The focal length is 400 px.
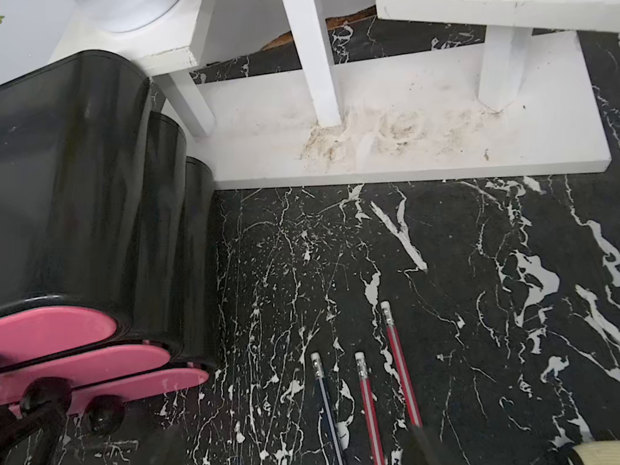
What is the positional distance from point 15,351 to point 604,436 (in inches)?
14.55

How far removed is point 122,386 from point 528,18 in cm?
36.5

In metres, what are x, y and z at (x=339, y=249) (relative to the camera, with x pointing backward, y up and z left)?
(-0.370, -0.015, -0.026)

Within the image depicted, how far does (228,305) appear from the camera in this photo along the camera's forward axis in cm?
37.4

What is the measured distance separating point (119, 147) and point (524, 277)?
317 millimetres

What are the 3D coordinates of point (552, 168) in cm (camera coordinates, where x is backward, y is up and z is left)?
(-34.4, 5.1, -20.5)

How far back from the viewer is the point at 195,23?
12.23 inches

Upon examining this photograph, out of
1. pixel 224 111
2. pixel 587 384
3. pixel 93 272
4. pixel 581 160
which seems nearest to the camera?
pixel 93 272

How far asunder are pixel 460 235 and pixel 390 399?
5.51 inches

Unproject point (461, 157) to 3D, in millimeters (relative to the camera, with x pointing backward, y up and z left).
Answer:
(-364, 63, -137)

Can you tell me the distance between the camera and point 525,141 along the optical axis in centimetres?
35.5

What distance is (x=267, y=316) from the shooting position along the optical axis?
35.9 cm

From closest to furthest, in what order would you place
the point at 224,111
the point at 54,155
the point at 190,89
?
the point at 54,155
the point at 190,89
the point at 224,111

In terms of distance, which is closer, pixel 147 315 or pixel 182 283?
pixel 147 315

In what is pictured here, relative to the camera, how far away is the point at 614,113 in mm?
361

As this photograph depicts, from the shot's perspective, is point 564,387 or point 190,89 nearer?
point 564,387

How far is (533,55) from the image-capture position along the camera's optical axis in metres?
0.393

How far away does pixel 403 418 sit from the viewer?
0.295 meters

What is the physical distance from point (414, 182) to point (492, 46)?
0.123 m

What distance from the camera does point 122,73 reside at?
11.54 inches

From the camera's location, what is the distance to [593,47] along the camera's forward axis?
399mm

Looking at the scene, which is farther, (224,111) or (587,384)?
(224,111)

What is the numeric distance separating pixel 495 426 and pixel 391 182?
207 millimetres
